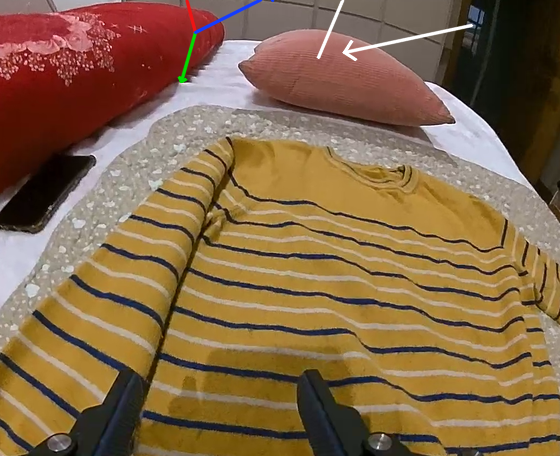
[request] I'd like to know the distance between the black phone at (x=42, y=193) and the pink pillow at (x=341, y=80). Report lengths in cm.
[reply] Roughly 51.0 cm.
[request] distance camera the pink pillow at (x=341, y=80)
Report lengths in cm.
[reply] Roughly 56.1 cm.
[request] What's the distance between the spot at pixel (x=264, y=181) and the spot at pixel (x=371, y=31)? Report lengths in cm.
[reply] Roughly 197.6 cm.
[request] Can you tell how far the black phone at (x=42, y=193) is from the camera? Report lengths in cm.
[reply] Roughly 31.8 cm.
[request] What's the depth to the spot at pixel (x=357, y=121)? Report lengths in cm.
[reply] Roughly 64.5 cm.
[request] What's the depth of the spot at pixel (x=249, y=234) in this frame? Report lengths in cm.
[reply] Roughly 30.6 cm.
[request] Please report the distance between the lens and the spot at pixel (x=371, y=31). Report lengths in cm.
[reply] Roughly 180.9 cm.
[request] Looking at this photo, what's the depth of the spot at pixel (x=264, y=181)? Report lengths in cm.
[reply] Roughly 38.0 cm.
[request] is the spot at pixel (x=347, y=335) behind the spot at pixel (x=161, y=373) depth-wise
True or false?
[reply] True.
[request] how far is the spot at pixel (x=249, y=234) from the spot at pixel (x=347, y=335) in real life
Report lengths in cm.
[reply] Roughly 13.2 cm.
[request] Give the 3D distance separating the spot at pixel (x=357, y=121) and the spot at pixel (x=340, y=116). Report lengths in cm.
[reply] Roughly 3.5 cm.
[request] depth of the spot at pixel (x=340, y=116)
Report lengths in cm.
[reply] Roughly 64.8 cm.
